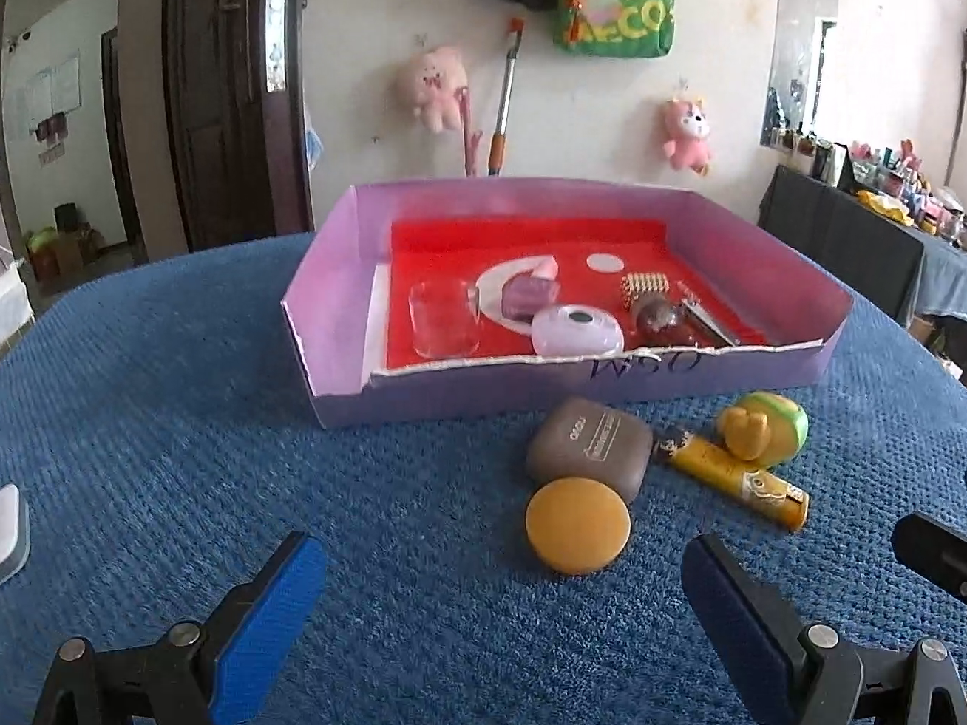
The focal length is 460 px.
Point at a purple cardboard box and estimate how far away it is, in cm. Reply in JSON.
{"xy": [697, 375], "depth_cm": 21.4}
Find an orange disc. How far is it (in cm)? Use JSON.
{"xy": [577, 525], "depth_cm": 15.1}
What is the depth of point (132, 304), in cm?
31.3
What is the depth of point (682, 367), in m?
0.205
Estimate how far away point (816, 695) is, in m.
0.047
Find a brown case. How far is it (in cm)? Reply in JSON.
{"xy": [590, 446], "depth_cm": 17.9}
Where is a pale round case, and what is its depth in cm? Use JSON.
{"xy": [577, 331], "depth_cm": 23.2}
